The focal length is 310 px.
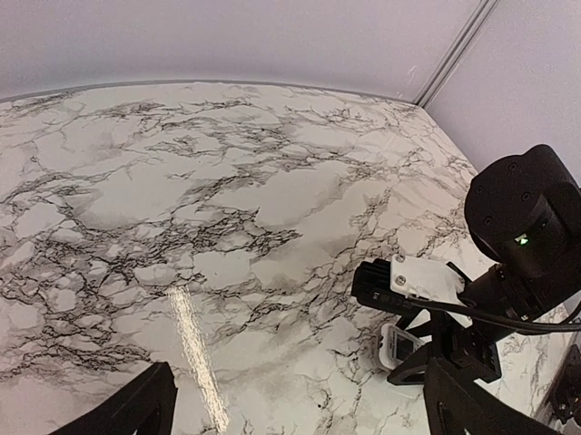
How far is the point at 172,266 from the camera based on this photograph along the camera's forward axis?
27.2cm

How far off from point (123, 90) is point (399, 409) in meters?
0.561

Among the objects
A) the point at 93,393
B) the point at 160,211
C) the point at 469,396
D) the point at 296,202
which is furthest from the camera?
the point at 296,202

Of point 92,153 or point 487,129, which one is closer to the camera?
point 92,153

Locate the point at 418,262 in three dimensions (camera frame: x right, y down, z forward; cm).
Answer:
(9.6, 3.0, 22.5)

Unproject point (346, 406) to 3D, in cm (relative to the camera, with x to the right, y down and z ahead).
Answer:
(4.7, 16.9, 24.8)

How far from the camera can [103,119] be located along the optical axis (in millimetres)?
346

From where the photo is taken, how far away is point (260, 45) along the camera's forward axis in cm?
49.1

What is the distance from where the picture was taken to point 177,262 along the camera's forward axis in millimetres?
276

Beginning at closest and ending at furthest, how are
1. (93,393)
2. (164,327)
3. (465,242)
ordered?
1. (93,393)
2. (164,327)
3. (465,242)

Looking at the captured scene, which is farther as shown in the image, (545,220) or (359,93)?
(359,93)

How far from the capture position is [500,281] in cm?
19.5

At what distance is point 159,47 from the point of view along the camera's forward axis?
41.1cm

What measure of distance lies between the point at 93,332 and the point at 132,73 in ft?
1.375

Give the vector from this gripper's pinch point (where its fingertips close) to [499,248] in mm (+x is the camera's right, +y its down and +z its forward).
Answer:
(114, -39, 54)

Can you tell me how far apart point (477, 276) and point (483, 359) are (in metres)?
0.272

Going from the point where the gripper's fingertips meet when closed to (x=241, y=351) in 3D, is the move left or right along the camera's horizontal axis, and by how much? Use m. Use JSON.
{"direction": "left", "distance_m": 0.048}

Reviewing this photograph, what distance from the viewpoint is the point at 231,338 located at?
253mm

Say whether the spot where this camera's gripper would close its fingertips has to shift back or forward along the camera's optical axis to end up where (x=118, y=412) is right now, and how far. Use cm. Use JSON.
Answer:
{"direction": "back", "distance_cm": 3.4}

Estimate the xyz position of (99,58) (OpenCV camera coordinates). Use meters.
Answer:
(-0.315, -0.265, 0.372)

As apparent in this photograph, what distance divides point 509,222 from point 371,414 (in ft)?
0.716

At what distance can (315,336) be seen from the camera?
28.2 cm

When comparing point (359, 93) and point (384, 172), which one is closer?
point (384, 172)

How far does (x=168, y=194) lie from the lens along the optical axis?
31.7cm

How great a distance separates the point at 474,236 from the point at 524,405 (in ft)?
1.194

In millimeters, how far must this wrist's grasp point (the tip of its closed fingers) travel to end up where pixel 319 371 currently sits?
189

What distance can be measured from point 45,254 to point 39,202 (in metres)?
0.067
